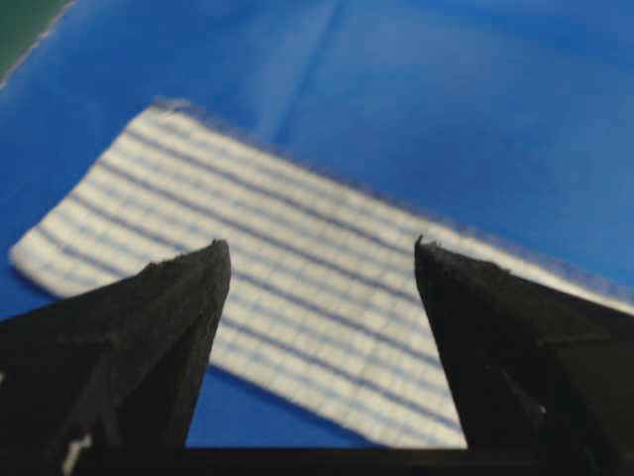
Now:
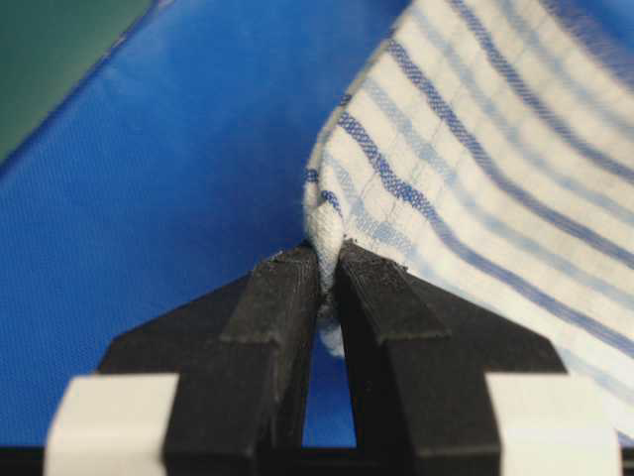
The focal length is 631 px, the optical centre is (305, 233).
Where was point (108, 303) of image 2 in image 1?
out of view
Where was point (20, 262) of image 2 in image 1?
out of view
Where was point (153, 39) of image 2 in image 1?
out of view
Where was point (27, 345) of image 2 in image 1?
out of view
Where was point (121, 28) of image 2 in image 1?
out of view
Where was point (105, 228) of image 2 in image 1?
out of view
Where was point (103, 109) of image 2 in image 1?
out of view
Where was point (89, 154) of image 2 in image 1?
out of view
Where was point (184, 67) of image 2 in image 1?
out of view
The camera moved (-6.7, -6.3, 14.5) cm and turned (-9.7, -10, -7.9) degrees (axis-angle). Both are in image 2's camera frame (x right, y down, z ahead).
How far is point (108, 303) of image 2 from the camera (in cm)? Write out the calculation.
Match in image 1: out of view, so can't triangulate
Depth by eye: about 20.0 cm
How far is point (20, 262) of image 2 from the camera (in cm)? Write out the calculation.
Match in image 1: out of view, so can't triangulate
Depth by eye: about 20.5 cm
